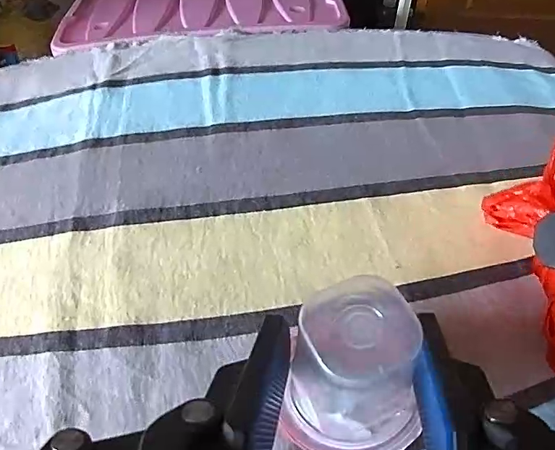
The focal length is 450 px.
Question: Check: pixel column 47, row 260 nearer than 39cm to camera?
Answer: yep

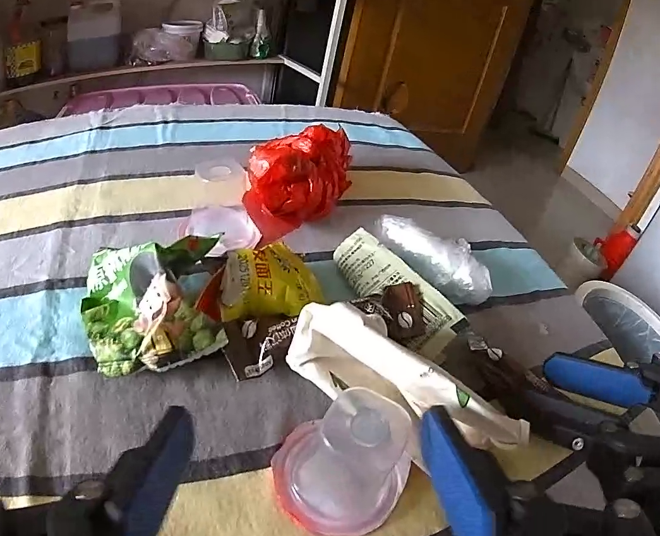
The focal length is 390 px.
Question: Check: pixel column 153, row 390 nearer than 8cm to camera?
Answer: nope

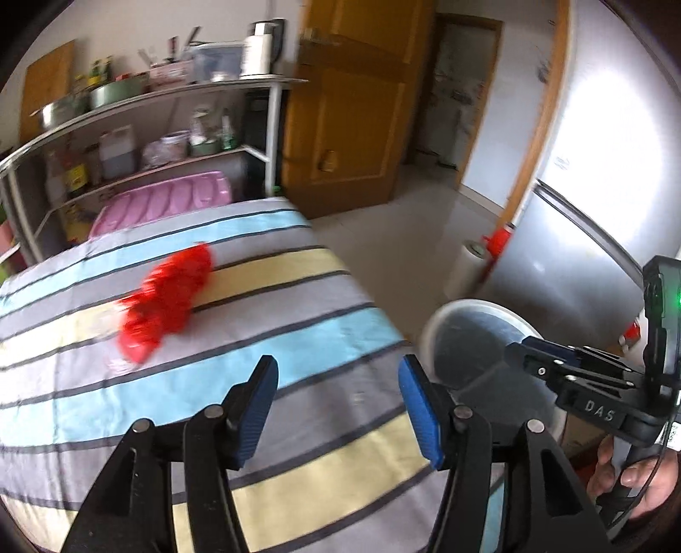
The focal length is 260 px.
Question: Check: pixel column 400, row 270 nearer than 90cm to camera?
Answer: nope

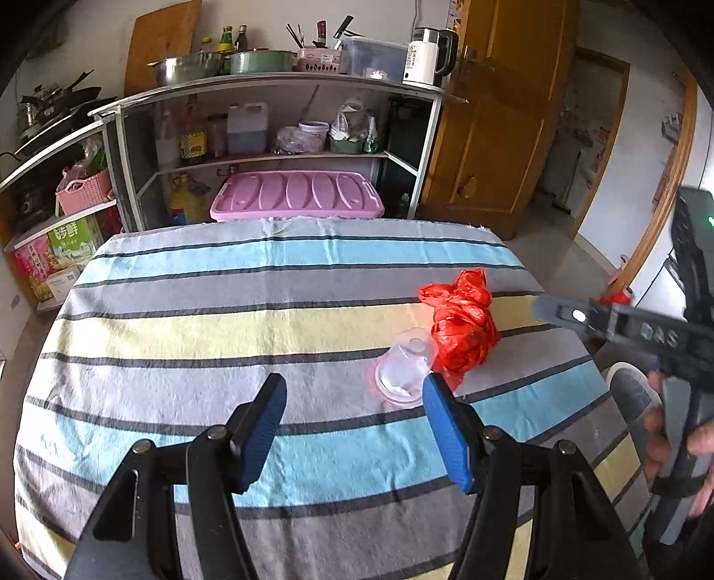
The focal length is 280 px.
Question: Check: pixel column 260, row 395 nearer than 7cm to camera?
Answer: nope

